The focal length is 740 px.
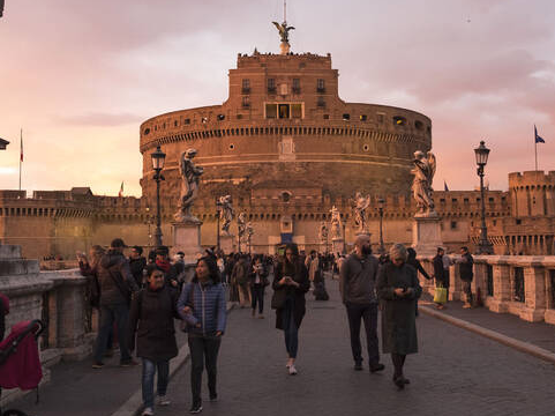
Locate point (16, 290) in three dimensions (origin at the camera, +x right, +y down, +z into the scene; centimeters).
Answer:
(-243, 76, 697)

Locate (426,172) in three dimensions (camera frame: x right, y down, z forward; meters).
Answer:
(4.68, -1.11, 22.97)

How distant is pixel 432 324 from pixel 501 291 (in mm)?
2381

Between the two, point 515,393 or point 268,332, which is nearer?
point 515,393

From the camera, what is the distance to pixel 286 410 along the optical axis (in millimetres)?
7223

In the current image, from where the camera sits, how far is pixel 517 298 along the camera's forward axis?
16.4m

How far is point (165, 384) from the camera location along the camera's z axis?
763 centimetres

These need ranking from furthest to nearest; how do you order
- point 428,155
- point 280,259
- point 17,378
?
1. point 428,155
2. point 280,259
3. point 17,378

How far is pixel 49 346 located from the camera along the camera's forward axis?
9888mm

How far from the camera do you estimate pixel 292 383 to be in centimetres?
873

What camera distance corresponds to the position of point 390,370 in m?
9.55

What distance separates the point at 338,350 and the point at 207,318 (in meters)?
4.46

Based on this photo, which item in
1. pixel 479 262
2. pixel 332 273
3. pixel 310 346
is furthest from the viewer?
pixel 332 273

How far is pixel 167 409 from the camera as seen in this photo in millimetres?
7488

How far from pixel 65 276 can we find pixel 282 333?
5123 mm

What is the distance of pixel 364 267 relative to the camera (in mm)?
9706

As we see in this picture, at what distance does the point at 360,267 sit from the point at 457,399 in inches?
101

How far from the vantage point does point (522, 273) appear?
1661 cm

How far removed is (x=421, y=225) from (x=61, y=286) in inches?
626

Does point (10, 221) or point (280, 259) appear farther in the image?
point (10, 221)

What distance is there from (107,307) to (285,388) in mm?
3035

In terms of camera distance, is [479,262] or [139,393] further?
[479,262]

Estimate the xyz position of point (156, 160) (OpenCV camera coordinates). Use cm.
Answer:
(-403, -160, 2453)
